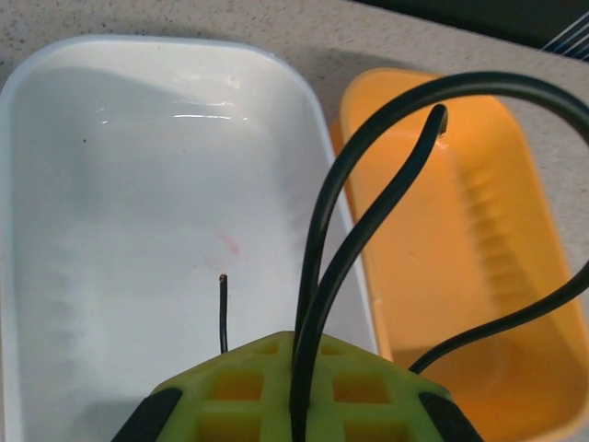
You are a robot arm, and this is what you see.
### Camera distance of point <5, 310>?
About 13.9 centimetres.

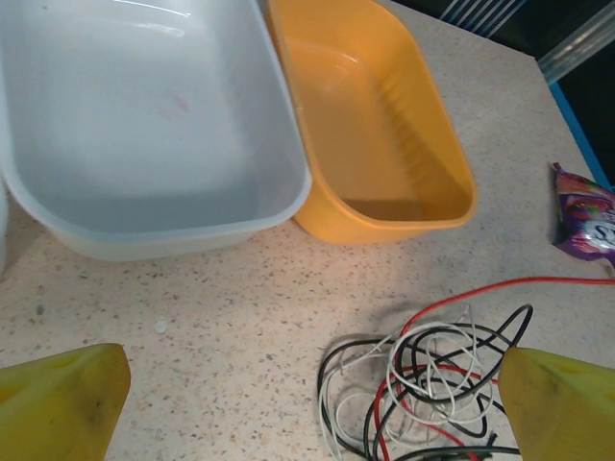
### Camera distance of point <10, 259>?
About 20.6 centimetres.

